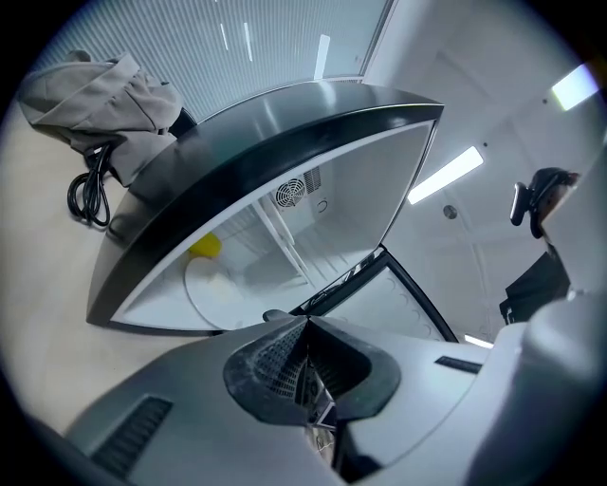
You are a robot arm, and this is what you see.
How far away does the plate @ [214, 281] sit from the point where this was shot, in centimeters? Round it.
The depth is 25 centimeters.

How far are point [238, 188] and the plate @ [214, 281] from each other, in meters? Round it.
I get 0.25 meters.

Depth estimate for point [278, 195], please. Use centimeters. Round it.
I'd estimate 32 centimeters.

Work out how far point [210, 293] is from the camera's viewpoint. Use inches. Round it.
Approximately 9 inches.

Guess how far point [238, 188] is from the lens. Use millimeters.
71 millimeters, roughly.

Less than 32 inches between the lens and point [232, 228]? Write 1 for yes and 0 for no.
1

